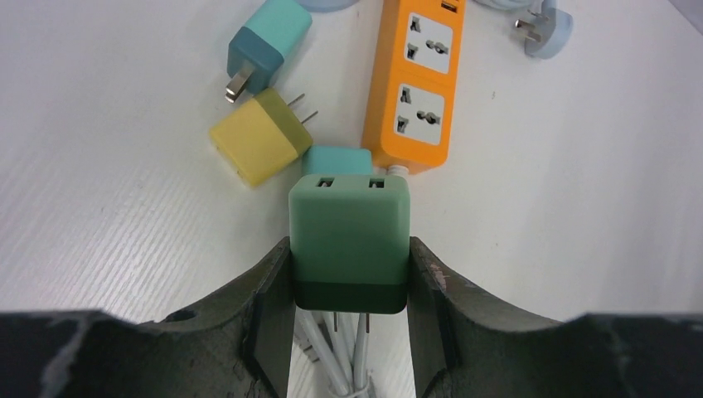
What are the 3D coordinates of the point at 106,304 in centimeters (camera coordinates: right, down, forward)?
(-13.3, 5.5, 18.8)

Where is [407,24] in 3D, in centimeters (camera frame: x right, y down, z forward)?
(3.2, -11.3, 23.0)

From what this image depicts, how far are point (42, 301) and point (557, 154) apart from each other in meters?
0.371

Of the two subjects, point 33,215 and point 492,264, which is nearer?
point 33,215

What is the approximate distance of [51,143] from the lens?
18.3 cm

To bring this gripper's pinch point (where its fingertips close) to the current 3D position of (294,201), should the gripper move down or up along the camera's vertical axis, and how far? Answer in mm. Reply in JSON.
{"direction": "up", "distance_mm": 18}

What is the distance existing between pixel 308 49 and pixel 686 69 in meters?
0.425

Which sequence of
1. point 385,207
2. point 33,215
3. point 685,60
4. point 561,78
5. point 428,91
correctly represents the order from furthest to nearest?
point 685,60, point 561,78, point 428,91, point 33,215, point 385,207

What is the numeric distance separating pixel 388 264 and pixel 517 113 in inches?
9.37

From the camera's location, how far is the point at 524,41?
30.7 cm

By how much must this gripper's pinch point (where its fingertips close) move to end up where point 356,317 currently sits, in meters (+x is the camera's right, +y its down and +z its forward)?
(0.002, 0.057, 0.082)

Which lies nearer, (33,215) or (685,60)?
(33,215)

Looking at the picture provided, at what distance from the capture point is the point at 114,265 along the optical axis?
0.190 meters

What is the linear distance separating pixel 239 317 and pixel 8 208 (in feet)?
0.596

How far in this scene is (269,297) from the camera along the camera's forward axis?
0.091m

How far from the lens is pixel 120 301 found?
0.625ft

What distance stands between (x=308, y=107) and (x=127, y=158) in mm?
109

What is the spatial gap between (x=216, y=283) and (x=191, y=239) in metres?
0.029

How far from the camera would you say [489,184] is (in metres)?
0.283

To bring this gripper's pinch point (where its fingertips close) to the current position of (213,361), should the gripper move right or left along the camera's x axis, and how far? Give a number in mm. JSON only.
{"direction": "left", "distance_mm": 21}

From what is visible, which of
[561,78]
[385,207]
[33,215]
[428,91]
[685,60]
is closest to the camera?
[385,207]

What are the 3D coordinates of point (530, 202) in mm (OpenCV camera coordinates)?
(145, 2, 297)

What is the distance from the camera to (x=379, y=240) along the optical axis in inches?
4.62

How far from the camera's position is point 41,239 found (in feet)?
0.588

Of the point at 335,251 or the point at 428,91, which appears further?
the point at 428,91

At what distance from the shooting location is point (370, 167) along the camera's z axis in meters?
0.216

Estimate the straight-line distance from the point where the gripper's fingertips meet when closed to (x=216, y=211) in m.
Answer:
0.102
